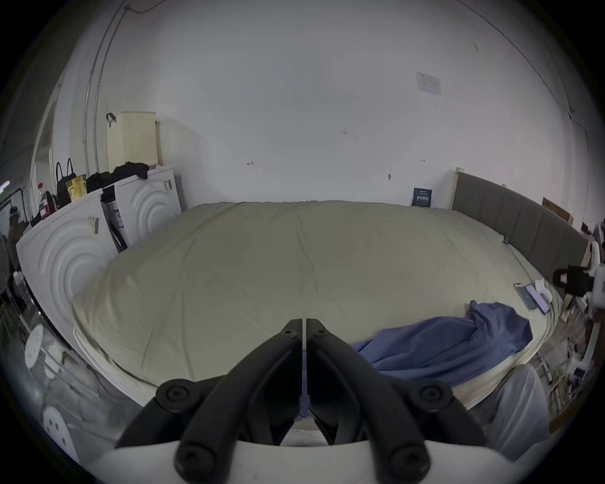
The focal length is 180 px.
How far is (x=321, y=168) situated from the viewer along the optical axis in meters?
1.141

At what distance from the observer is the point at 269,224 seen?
0.790 m

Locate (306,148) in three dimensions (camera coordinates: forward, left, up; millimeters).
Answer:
(1083, -25, 621)

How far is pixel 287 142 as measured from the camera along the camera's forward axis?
106.7 centimetres

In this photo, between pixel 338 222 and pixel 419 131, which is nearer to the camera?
pixel 338 222

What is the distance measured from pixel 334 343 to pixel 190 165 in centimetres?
154.8

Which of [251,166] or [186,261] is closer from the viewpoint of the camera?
[186,261]

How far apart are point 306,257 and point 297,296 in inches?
6.54

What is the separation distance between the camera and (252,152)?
1.107 meters

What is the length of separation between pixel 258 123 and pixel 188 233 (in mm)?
837

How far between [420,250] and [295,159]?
935 millimetres

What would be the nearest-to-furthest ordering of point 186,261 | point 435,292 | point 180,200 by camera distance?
point 435,292
point 186,261
point 180,200

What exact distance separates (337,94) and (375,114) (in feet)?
0.918

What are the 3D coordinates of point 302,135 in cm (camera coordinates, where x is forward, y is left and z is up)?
(104.3, 0.6, 70.0)

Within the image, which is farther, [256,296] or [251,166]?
[251,166]

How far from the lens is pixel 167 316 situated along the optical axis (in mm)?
332

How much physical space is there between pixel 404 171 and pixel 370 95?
23.17 inches

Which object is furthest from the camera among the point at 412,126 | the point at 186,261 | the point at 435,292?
the point at 412,126

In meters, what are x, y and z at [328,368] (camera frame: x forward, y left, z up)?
(0.064, -0.011, -0.054)

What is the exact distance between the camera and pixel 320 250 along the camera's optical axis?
59.3 centimetres

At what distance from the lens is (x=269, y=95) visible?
910 mm

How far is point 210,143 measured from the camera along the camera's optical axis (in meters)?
1.073

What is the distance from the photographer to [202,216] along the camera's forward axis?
36.02 inches
